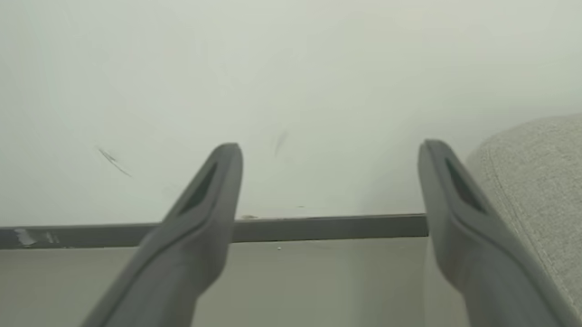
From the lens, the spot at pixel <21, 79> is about 64.9 cm away.
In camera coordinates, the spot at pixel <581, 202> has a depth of 27.7 cm.
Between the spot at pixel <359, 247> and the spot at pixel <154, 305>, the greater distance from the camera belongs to the spot at pixel <359, 247>.
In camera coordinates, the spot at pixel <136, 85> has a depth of 64.4 cm.
